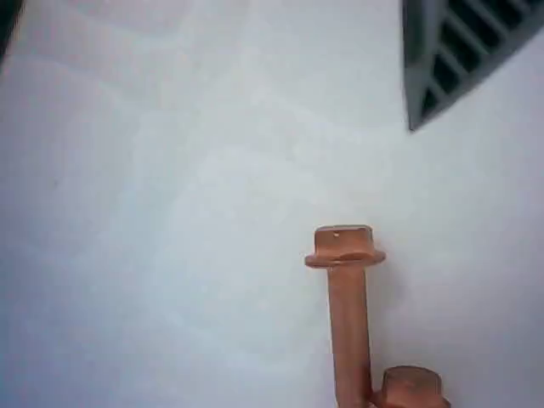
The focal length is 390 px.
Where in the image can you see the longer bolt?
(349, 315)

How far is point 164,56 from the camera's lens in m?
0.136

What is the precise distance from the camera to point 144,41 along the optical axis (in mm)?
138

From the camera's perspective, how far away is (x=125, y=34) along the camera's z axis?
13.9cm

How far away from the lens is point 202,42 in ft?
0.440

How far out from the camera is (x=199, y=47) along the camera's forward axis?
0.441 feet

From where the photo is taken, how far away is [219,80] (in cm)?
13.1

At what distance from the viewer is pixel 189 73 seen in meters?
0.134

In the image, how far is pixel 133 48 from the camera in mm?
138
